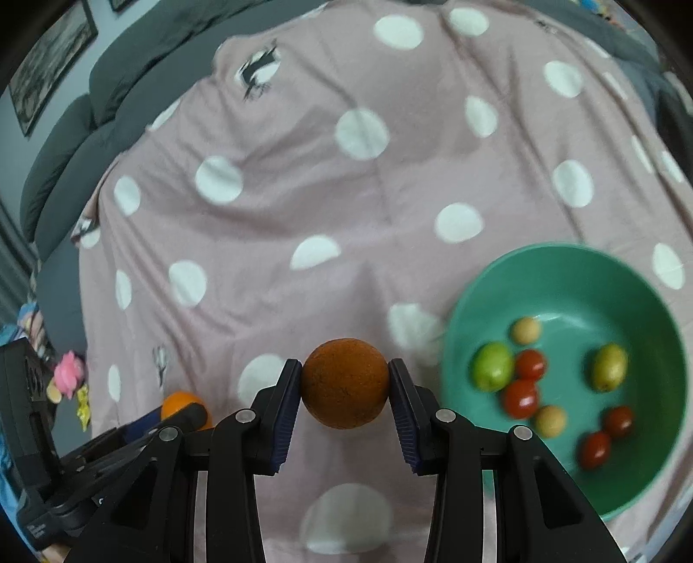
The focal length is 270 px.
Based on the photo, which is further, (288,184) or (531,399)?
(288,184)

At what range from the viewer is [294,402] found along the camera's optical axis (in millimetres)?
98

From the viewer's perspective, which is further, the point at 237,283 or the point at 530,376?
the point at 237,283

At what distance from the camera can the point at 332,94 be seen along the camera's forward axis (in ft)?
0.86

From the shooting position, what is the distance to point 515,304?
200 millimetres

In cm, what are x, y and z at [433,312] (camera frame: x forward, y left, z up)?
(25.9, -8.9, -1.5)

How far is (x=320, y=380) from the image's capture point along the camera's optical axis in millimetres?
105

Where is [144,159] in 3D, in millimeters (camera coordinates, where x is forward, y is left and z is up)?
(286, 314, 214)

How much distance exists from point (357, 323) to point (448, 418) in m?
0.20

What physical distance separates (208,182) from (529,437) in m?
0.40

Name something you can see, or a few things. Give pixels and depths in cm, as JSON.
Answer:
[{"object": "duller orange", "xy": [344, 383], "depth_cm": 10.2}, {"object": "green bowl", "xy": [563, 277], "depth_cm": 17.5}]

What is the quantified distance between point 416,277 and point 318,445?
0.674 ft

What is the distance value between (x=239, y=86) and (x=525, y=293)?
414 mm

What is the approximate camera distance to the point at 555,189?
0.27m

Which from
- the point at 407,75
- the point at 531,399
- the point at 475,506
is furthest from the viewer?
the point at 407,75

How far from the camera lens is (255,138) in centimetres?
28.2

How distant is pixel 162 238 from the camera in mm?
331

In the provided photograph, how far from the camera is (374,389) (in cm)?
10.4
